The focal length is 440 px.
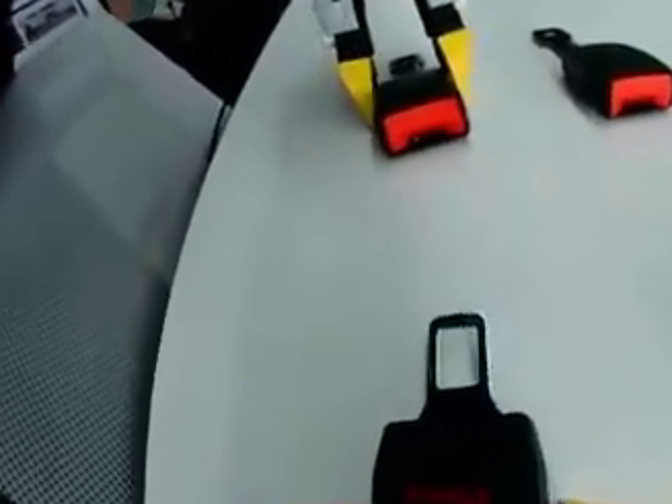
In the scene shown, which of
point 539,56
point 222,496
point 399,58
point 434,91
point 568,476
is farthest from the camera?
point 399,58

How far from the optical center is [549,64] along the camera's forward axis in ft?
0.883

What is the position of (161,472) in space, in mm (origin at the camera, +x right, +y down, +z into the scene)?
(-87, 95, 171)

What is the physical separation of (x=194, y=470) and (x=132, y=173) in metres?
0.234

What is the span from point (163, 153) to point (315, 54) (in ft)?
0.664

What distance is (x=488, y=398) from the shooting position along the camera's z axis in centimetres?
12.4

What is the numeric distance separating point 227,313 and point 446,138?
15.0cm

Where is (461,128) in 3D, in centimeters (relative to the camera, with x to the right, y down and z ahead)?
(6.6, -6.9, 22.6)

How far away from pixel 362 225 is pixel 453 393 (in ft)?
0.358

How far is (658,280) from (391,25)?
1.334 feet

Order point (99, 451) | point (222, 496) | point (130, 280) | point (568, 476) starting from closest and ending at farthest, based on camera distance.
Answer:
point (568, 476), point (222, 496), point (99, 451), point (130, 280)

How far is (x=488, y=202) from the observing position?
0.640 ft

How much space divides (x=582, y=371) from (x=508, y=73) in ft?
0.761

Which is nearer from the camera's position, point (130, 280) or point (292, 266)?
point (292, 266)

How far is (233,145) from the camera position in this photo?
1.171 feet

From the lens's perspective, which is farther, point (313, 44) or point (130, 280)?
point (313, 44)

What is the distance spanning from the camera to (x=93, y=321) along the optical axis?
0.215 metres

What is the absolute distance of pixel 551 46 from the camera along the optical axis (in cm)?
28.3

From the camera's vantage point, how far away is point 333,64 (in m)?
0.400

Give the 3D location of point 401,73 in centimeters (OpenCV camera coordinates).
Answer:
(4.5, -14.3, 32.4)

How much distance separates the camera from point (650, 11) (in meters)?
0.302

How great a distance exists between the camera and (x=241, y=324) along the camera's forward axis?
0.208 metres
